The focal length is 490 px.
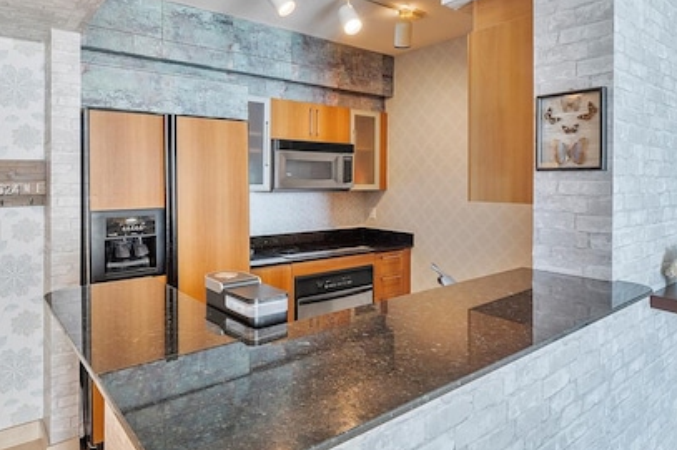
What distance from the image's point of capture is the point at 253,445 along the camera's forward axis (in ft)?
2.68

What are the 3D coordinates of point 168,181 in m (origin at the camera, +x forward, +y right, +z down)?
(2.93, -1.03, -0.27)

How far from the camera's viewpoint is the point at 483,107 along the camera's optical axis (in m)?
2.20

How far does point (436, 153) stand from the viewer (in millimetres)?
4047

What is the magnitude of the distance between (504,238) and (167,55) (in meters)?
2.64

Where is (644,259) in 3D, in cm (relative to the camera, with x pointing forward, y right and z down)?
(193, 121, 13)

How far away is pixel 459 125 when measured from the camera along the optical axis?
12.6ft

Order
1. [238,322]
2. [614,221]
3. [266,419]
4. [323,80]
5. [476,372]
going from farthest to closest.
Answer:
[323,80]
[614,221]
[238,322]
[476,372]
[266,419]

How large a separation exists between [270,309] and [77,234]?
73.4 inches

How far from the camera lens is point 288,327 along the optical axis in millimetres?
1406

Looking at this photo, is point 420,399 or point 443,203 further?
point 443,203

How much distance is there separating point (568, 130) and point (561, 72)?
9.0 inches

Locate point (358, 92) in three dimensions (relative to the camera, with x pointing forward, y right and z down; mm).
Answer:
(4195, 177, -1176)

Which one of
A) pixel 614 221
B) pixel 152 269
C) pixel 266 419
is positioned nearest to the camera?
pixel 266 419

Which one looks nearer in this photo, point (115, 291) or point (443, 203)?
point (115, 291)

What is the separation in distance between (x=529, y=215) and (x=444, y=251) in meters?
0.85

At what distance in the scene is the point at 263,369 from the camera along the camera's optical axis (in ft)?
3.66

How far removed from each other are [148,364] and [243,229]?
2.16 m

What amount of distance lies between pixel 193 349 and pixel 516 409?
0.86m

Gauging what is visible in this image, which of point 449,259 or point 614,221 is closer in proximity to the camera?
point 614,221

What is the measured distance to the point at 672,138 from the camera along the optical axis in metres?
2.11

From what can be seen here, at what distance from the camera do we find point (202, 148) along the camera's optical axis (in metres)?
3.05

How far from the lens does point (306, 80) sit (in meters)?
3.76
